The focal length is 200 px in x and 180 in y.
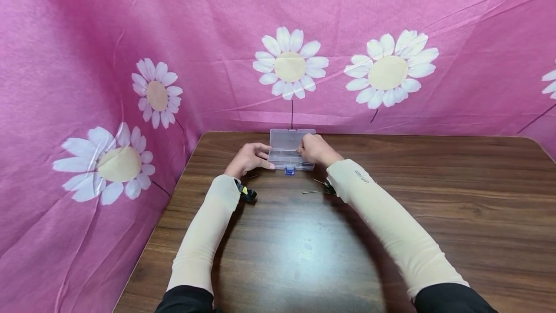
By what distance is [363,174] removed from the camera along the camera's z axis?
389 millimetres

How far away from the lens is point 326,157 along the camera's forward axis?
1.422 feet

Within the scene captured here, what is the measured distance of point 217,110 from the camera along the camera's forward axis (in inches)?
25.34

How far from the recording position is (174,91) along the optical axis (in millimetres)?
563

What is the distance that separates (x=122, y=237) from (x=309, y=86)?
59.1cm

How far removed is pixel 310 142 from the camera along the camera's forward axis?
0.489 metres

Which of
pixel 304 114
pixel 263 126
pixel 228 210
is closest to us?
pixel 228 210

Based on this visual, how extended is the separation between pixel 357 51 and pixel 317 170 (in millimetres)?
335

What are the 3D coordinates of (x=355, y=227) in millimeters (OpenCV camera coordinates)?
(191, 184, 470)

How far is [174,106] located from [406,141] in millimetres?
689

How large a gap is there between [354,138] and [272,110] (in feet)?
0.894

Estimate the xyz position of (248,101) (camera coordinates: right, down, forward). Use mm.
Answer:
(-75, -183, 592)

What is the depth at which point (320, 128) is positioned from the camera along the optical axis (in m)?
0.635

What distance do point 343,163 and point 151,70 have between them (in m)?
0.501

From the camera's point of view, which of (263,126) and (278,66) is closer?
(278,66)

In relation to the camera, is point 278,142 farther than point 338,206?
Yes

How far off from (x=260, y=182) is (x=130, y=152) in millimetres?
316

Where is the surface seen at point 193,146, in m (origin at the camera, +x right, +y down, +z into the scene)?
(-0.279, -0.040, 0.694)

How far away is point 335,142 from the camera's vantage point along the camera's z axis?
0.634m

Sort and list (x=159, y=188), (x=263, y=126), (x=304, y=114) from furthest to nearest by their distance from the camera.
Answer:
(x=263, y=126) > (x=304, y=114) > (x=159, y=188)

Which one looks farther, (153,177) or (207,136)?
(207,136)

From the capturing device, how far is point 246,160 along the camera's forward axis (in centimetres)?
50.6

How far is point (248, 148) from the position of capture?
53.9cm
